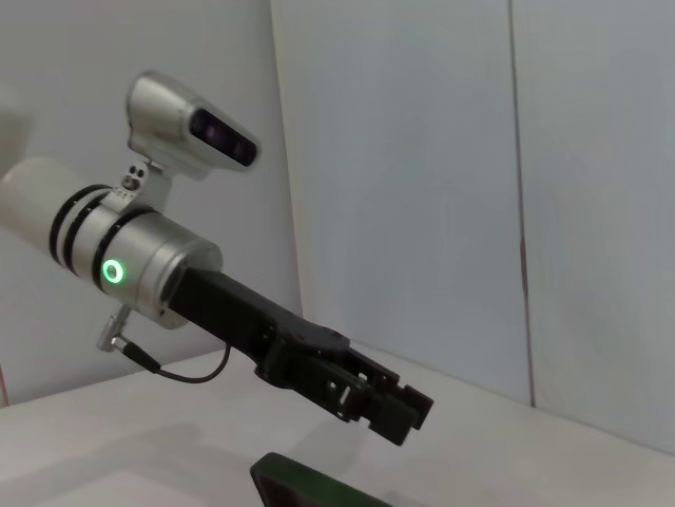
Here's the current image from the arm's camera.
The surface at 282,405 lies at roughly 0.63 metres from the camera.
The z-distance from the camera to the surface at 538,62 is 0.50 metres.
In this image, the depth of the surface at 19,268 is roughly 0.69 metres.
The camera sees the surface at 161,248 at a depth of 0.36 metres.
